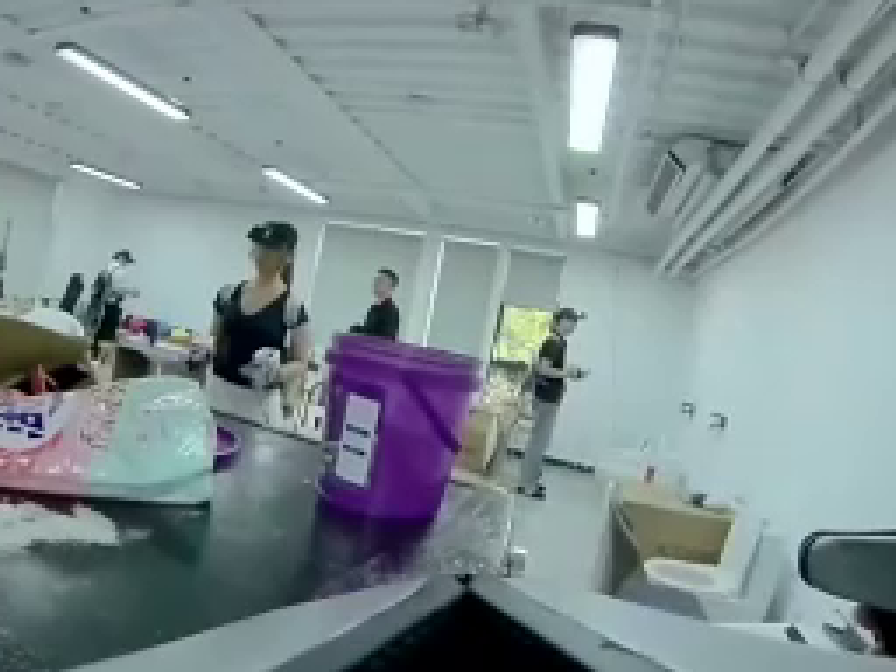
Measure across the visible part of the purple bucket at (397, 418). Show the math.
Actual size ~ 12.7 cm
Edge pixels: (328, 418), (458, 443)
Size in pixels = sqrt((458 - 328)**2 + (443 - 418)**2) = 132 px
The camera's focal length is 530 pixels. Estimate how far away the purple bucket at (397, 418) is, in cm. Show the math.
Depth = focal length * actual size / size in pixels = 530 * 12.7 / 132 = 51.0 cm
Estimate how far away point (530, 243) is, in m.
4.468
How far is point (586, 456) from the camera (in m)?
4.626
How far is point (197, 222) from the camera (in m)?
4.251
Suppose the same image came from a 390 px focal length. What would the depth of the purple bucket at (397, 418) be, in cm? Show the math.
Depth = focal length * actual size / size in pixels = 390 * 12.7 / 132 = 37.5 cm
